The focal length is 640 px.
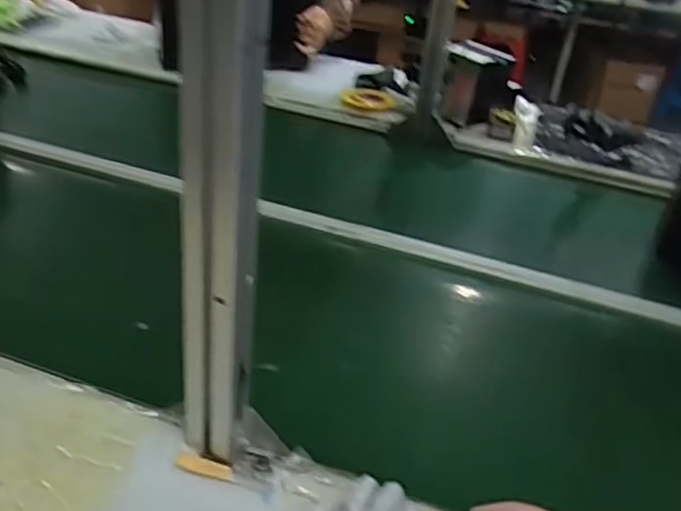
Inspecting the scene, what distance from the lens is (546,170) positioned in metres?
1.18

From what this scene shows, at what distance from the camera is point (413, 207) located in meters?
1.27

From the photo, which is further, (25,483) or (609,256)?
(609,256)

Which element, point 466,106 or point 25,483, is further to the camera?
point 466,106

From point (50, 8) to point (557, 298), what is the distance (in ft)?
5.35

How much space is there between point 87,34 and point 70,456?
4.438 feet

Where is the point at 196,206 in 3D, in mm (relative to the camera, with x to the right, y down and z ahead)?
(-97, -33, 431)

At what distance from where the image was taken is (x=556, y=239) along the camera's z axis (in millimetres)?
1195

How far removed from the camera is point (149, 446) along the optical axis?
0.55 m

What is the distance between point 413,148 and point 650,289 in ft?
1.61

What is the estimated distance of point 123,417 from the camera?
0.57m

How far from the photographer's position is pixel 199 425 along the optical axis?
1.755 ft

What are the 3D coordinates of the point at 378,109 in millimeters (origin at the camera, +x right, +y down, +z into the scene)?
(82, -317, 1382)

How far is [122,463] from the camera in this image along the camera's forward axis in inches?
21.07

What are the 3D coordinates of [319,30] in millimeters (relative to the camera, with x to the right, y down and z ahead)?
(-50, -525, 1491)

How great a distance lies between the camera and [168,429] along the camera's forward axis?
1.890 ft

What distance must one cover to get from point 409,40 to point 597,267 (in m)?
0.60

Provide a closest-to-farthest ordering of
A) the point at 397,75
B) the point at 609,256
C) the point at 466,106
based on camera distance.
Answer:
the point at 609,256 → the point at 466,106 → the point at 397,75

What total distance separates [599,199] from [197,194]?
0.92 m

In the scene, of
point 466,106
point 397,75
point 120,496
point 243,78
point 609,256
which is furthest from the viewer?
point 397,75

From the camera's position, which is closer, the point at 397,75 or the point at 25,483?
the point at 25,483

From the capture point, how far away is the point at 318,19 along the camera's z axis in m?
1.48

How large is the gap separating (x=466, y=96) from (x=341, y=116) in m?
0.26
